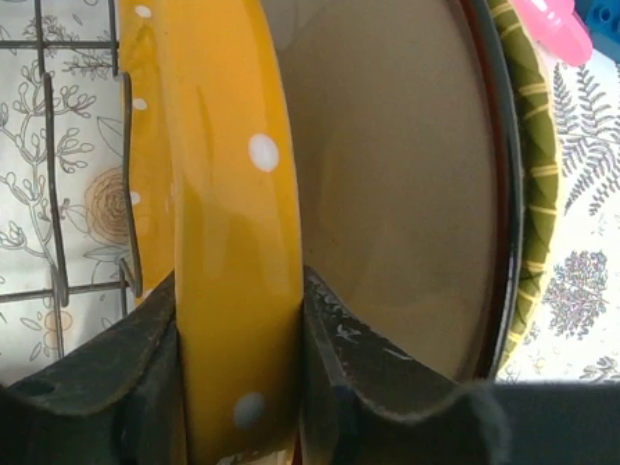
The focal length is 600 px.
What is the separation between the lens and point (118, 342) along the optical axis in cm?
9.0

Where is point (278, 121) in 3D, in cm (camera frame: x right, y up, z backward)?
(-0.6, 2.0, -10.7)

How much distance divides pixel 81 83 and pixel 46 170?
44mm

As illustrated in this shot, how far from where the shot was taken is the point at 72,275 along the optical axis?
0.28 meters

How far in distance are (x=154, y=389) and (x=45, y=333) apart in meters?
0.24

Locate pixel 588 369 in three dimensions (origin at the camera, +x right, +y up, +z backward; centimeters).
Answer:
(19.1, -9.4, -43.4)

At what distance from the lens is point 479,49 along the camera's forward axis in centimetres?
12.7

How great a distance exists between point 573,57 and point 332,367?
33.0 centimetres

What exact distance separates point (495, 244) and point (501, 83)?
3.3 cm

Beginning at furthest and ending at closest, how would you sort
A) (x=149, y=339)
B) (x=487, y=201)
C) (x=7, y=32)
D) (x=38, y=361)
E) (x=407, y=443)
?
(x=38, y=361) → (x=7, y=32) → (x=487, y=201) → (x=149, y=339) → (x=407, y=443)

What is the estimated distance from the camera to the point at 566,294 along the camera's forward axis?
0.41m

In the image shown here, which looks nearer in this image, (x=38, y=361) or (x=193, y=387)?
(x=193, y=387)

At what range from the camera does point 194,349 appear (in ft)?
0.33

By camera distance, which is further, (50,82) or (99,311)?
(99,311)

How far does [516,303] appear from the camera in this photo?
136mm

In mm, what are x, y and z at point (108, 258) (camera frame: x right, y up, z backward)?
(-100, -13, -289)

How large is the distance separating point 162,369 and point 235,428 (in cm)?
2.8

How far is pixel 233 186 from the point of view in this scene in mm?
102

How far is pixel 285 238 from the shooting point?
0.347ft

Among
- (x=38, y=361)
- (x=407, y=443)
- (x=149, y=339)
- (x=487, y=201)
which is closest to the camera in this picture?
(x=407, y=443)

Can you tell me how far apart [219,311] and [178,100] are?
37mm

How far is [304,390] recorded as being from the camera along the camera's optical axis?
109mm

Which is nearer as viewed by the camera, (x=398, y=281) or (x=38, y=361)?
(x=398, y=281)
